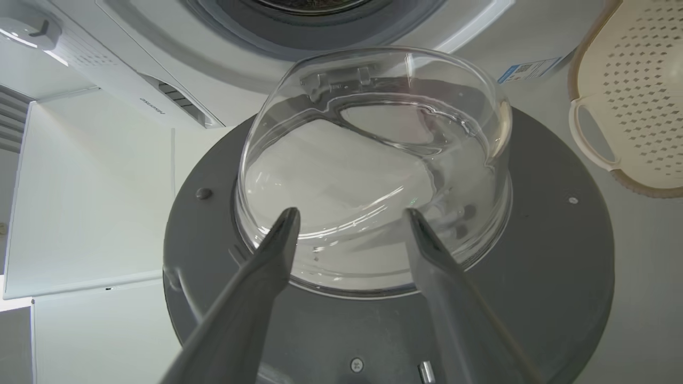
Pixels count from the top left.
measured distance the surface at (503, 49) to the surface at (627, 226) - 37.8cm
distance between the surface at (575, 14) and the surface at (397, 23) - 22.6cm
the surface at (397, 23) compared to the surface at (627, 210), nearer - The surface at (397, 23)
